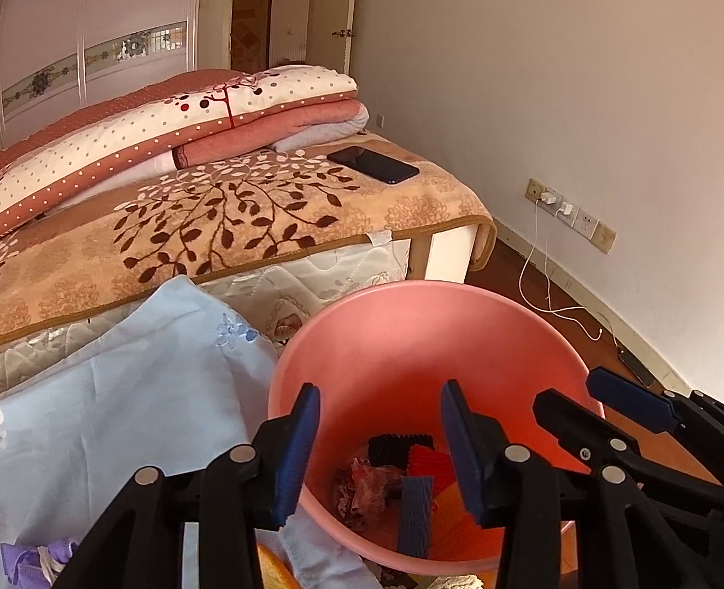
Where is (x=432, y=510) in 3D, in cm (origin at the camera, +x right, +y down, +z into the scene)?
(6.7, 21.2, 27.6)

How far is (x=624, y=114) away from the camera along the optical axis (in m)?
0.71

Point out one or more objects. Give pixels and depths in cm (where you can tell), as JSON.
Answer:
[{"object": "dark phone", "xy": [373, 165], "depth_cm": 51.6}, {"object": "crumpled wrapper", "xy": [373, 488], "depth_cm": 28.2}, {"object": "blue foam net", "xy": [414, 512]}, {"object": "pink bin", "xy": [422, 348], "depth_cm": 30.5}, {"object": "purple wrapper", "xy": [31, 564]}, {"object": "light blue cloth", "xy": [105, 414], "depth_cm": 19.1}]

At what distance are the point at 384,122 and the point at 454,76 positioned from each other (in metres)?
0.76

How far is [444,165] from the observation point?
5.330 ft

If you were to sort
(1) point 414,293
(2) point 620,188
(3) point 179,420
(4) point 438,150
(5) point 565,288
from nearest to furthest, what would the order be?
(3) point 179,420 → (1) point 414,293 → (2) point 620,188 → (5) point 565,288 → (4) point 438,150

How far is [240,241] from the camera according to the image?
0.39m

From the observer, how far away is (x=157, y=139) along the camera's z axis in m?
0.44

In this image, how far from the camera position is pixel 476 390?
0.31 meters

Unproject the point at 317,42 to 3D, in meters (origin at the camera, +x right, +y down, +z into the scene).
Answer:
(-0.424, -2.248, 2.381)

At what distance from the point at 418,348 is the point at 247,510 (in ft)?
0.84

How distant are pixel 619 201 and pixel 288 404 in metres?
1.16

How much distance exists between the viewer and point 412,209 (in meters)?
0.47

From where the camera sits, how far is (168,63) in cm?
164.3

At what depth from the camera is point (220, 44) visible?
208.2 cm

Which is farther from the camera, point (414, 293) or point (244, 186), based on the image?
point (244, 186)

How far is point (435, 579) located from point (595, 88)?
1.32 metres

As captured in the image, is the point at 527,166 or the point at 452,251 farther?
the point at 527,166
